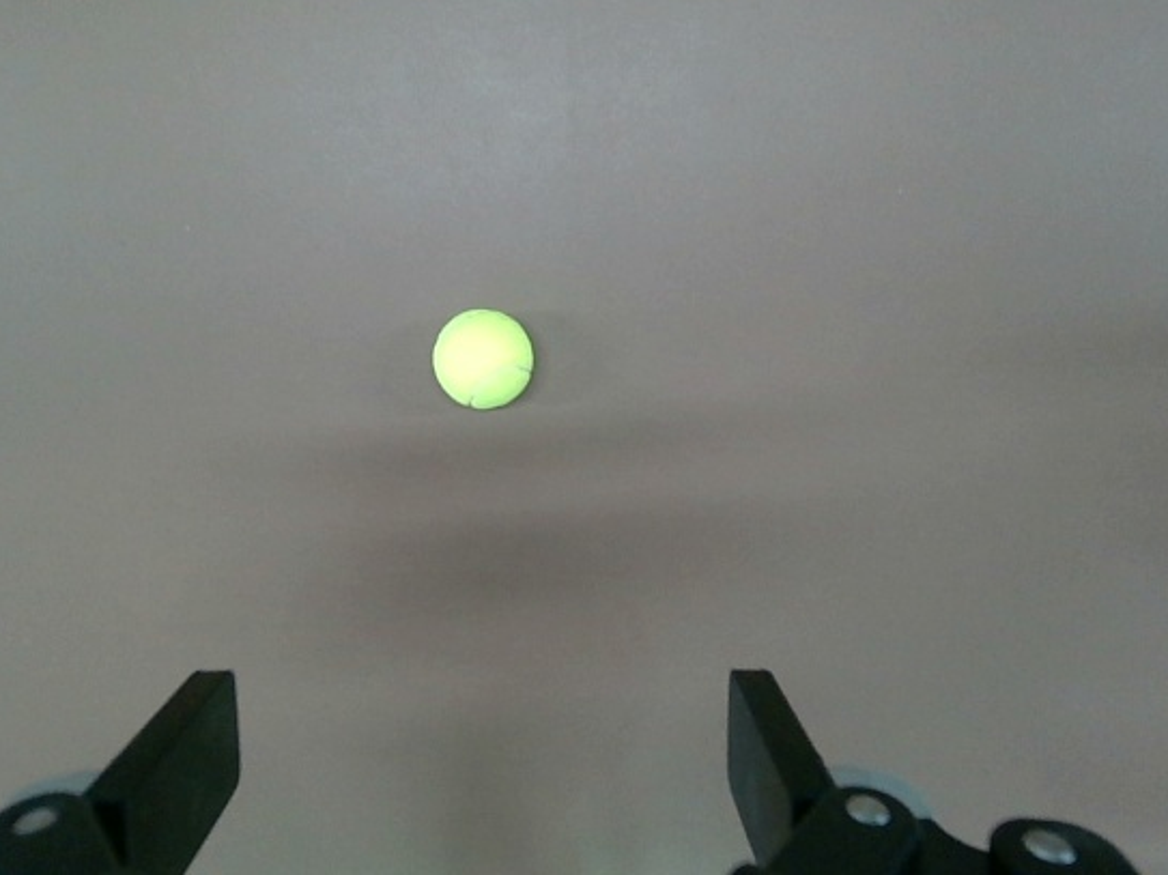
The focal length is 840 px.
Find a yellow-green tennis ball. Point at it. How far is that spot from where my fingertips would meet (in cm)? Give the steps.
Where the fingertips would meet: at (485, 683), depth ≈ 16.4 cm
Yellow-green tennis ball: at (480, 357), depth ≈ 54.0 cm
Forward = object depth − fingertip depth = 54.0 − 16.4 = 37.6 cm
Right of the fingertips ≈ -2.7 cm
Down from the fingertips ≈ -6.9 cm
Straight-line distance = √(forward² + right² + down²) = √(37.6² + (-2.7)² + (-6.9)²) = 38.3 cm
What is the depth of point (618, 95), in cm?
56.4
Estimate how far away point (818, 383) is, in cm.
59.1
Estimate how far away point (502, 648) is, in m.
0.62
